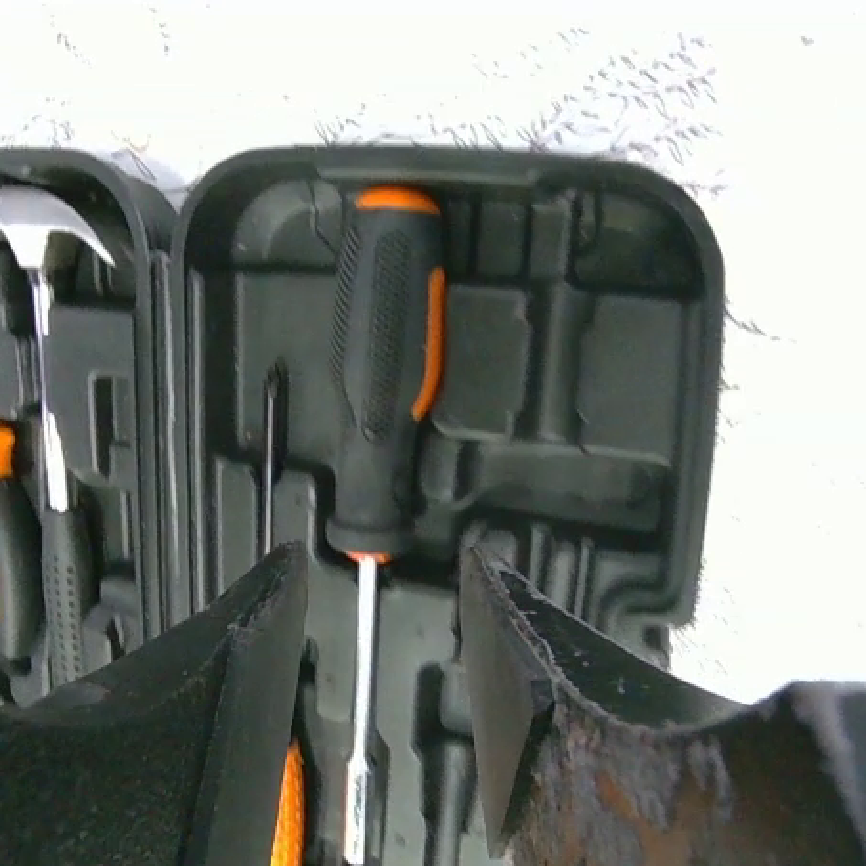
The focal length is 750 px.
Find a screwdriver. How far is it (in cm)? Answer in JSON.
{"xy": [389, 320], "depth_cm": 18.9}
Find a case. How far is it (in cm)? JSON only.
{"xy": [566, 440], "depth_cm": 18.7}
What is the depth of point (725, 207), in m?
0.18
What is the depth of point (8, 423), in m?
0.27
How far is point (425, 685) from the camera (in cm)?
22.1
